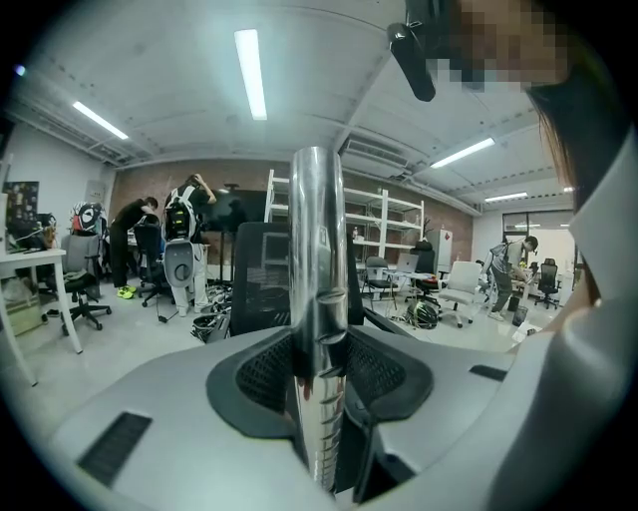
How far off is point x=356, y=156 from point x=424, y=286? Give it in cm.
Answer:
274 cm
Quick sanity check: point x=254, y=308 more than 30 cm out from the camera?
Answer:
yes
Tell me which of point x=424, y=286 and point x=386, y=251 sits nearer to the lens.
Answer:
point x=424, y=286
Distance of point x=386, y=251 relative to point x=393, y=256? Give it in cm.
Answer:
26 cm
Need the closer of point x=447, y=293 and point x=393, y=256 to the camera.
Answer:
point x=447, y=293
